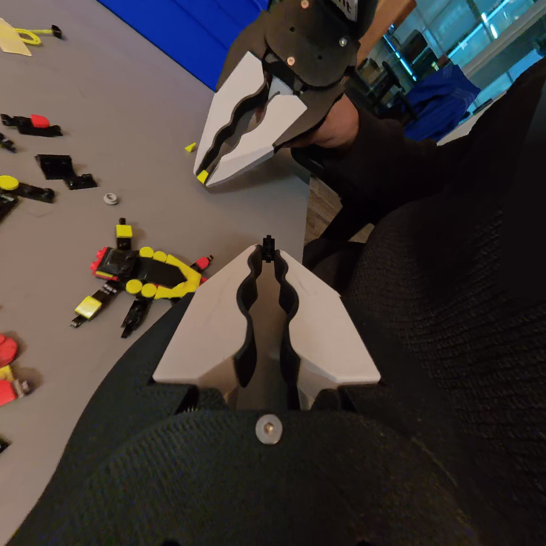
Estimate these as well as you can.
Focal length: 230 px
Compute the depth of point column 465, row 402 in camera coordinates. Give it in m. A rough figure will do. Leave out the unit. 0.13
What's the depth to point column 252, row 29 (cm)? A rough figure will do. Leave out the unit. 18
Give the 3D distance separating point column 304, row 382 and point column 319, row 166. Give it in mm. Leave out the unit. 298
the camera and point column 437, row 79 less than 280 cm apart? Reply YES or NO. YES
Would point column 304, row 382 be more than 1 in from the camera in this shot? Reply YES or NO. YES
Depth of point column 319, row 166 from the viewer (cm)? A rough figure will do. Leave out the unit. 31
